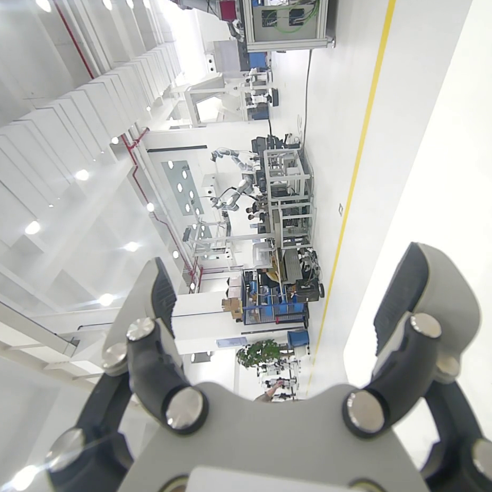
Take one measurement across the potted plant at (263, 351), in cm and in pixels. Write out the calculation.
Real span: about 109.8 cm
Edges: (237, 359), (280, 347)
Apparent span = sqrt((280 - 237)^2 + (359 - 347)^2) = 45 px
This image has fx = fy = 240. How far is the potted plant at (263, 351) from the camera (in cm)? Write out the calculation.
Distance from the camera = focal length * real span / apparent span = 240 * 109.8 / 45 = 585.6 cm
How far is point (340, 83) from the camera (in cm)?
239.6
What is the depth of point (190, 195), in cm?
667.8
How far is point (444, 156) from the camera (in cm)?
28.3
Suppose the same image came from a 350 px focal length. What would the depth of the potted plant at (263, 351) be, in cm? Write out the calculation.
Distance from the camera = focal length * real span / apparent span = 350 * 109.8 / 45 = 854.0 cm
